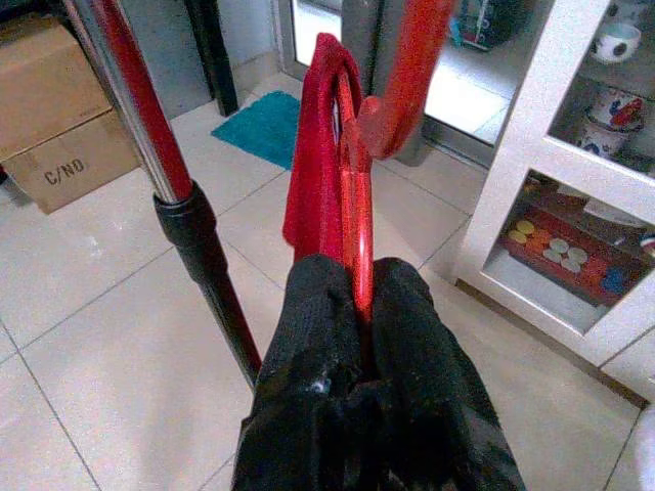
(1) What's nearer the camera in this picture, the point at (319, 301) or the point at (325, 99)? Answer in JSON.
Solution: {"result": "point at (319, 301)"}
(2) Please tell me the depth of the point at (43, 177) as seen from the camera. Measure in millimeters. Roughly is fine. Answer in JSON.
Solution: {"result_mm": 1093}
(3) For this image, determine the depth of the point at (347, 171). Measure in millimeters. Roughly is fine. Answer in JSON.
Solution: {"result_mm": 106}
(4) When you look at this picture and think about how far things are from the camera, which would you say is nearer, the point at (181, 233) or the point at (57, 199)? Answer in JSON.
Solution: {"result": "point at (181, 233)"}
(5) What distance is there between the point at (181, 233) and the point at (533, 248) (millimeters)? Roughly is fine. Answer in JSON.
Solution: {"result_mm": 829}
